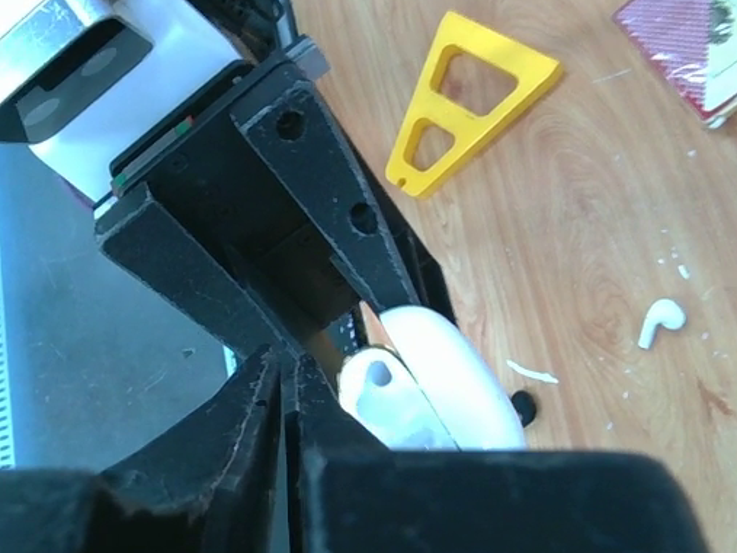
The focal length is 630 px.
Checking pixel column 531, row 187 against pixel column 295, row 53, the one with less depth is pixel column 295, row 53.
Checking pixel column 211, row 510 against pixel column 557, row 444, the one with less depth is pixel column 211, row 510.
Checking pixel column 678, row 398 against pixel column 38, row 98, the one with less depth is pixel column 38, row 98.
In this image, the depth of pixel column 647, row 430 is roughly 37.9 centimeters.
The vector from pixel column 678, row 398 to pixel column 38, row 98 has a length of 36.3 centimeters.
